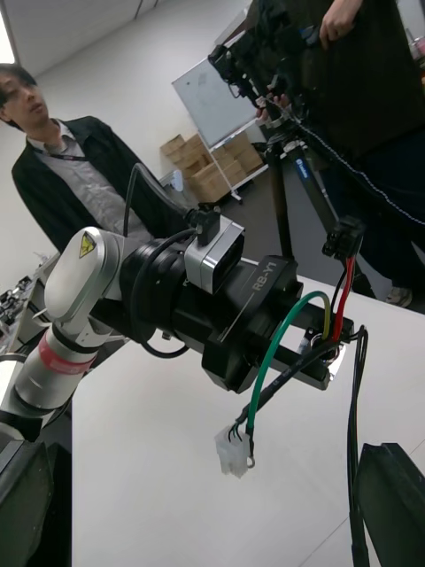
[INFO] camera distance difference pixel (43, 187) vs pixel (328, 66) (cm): 47.2
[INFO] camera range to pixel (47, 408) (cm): 40.1
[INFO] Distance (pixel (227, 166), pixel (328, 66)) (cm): 387.1
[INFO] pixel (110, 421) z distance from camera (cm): 85.1
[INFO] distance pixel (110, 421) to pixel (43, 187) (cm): 98.6
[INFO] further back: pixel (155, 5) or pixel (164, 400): pixel (155, 5)
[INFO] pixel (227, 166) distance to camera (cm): 464.6
